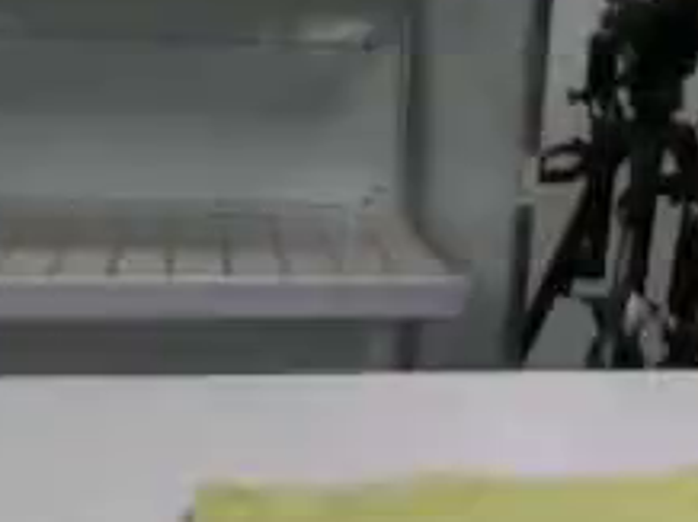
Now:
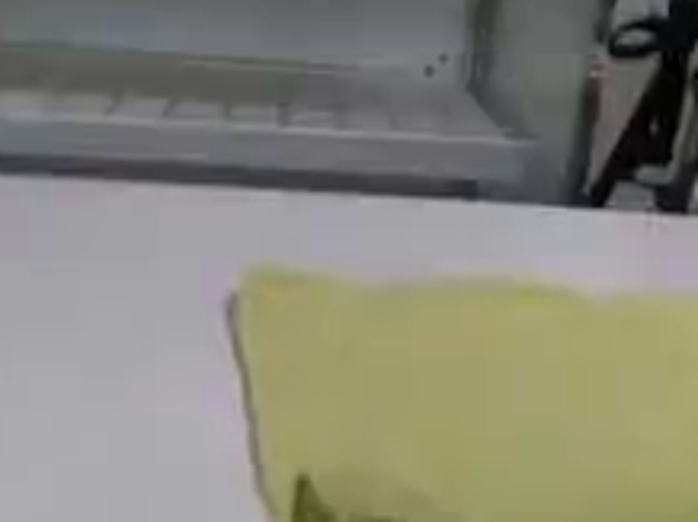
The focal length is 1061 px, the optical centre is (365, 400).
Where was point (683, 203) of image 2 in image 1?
[619, 319]
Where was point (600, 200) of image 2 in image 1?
[539, 321]
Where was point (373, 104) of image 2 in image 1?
[311, 242]
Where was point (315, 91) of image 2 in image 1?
[254, 231]
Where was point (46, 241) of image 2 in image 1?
out of view
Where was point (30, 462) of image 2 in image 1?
out of view
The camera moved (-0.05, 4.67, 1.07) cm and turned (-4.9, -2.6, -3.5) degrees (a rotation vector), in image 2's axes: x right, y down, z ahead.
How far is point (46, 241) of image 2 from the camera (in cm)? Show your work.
Match in image 1: out of view, so can't triangulate
Depth by eye: about 47.9 cm
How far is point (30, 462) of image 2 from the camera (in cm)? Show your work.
Match in image 1: out of view, so can't triangulate
Depth by eye: about 30.2 cm
